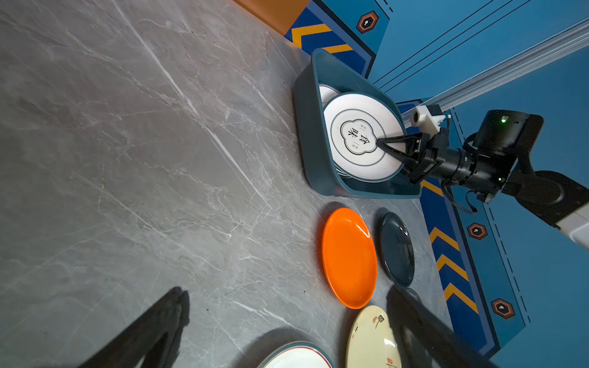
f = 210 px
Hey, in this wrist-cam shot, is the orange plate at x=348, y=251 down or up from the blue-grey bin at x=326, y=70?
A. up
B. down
B
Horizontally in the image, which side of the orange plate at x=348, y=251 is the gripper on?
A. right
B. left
B
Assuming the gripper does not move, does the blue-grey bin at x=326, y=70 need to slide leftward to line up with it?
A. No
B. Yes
B
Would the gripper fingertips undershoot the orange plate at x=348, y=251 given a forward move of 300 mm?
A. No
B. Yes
A
